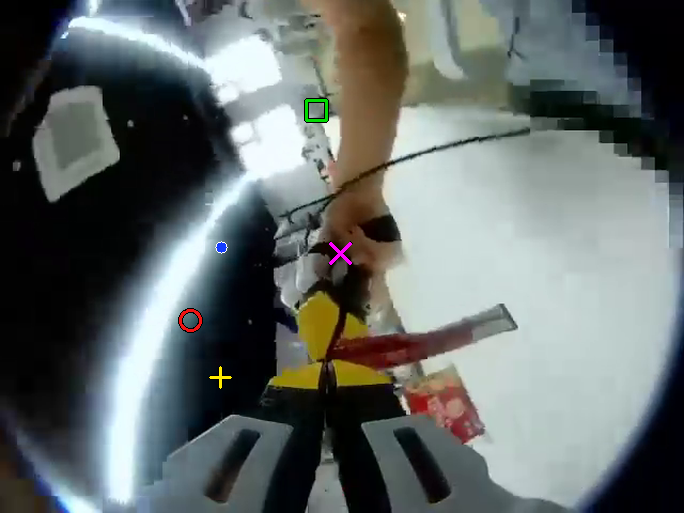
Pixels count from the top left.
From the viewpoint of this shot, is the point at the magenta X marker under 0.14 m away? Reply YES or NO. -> NO
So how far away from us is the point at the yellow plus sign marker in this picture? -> 2.08 m
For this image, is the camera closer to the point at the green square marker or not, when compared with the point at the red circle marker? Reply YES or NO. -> NO
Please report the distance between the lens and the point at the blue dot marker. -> 3.27 m
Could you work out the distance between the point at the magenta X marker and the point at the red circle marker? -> 2.54 m
